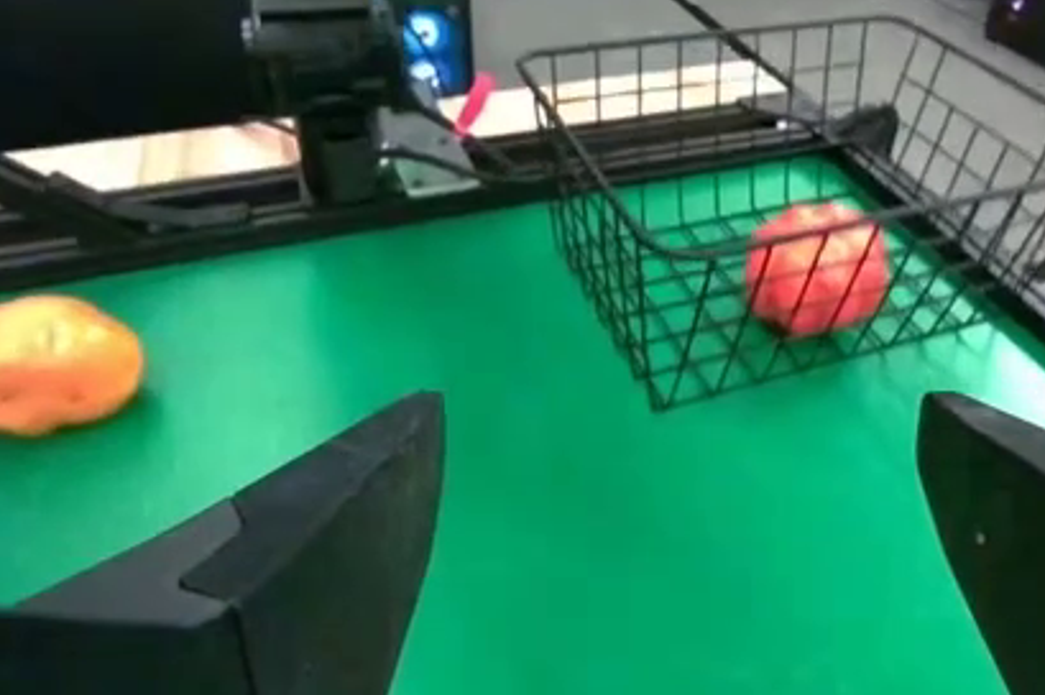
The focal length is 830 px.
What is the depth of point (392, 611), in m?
0.088
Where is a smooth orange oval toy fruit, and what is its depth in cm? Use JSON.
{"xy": [29, 364], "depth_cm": 37.4}
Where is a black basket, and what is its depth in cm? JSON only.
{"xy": [716, 126], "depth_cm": 68.2}
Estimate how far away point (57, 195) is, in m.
0.471
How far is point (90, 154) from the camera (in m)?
0.620
